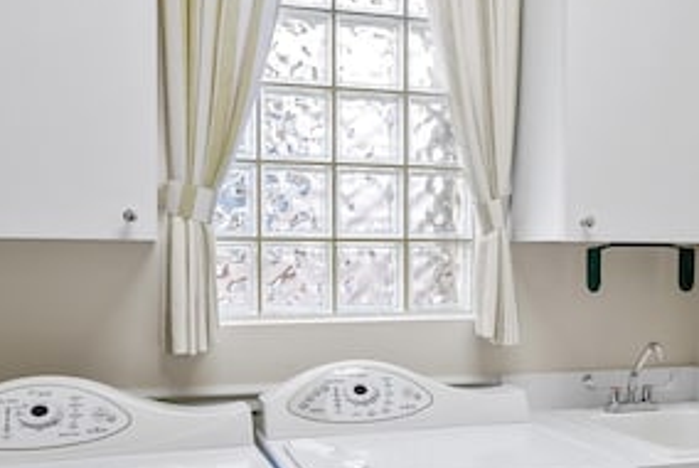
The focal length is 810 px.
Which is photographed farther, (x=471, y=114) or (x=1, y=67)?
(x=471, y=114)

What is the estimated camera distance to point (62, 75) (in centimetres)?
171

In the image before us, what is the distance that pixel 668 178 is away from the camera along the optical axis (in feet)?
6.99

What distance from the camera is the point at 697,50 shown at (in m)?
2.16

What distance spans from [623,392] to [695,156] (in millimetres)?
737

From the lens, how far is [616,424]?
7.42 ft

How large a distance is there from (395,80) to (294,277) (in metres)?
0.64

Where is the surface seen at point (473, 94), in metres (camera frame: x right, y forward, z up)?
(0.35, 2.25, 0.38)

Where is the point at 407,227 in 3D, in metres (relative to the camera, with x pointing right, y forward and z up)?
(0.17, 2.36, 0.02)

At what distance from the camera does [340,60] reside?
232 centimetres

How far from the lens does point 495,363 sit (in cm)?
233

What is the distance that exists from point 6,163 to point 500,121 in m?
1.27

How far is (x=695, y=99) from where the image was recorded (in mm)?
2158

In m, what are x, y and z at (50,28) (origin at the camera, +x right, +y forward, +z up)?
(-0.61, 1.70, 0.42)

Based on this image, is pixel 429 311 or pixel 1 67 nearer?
pixel 1 67

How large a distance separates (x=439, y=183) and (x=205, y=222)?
744 millimetres

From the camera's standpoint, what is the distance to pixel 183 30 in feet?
6.69

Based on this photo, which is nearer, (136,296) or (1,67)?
(1,67)

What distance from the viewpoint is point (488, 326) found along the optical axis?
7.20 ft

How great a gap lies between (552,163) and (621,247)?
52cm

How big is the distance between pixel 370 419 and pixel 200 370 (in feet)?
1.56
